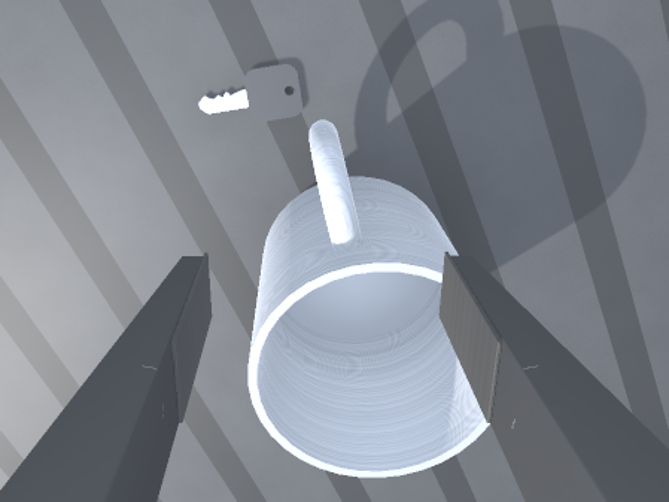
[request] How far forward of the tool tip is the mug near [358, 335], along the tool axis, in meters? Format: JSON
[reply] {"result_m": 0.116}
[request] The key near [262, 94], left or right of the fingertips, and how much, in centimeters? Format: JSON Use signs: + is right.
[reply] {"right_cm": -2.1}
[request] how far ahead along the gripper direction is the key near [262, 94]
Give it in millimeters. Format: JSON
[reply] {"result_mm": 115}
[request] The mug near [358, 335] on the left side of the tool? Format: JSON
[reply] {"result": false}
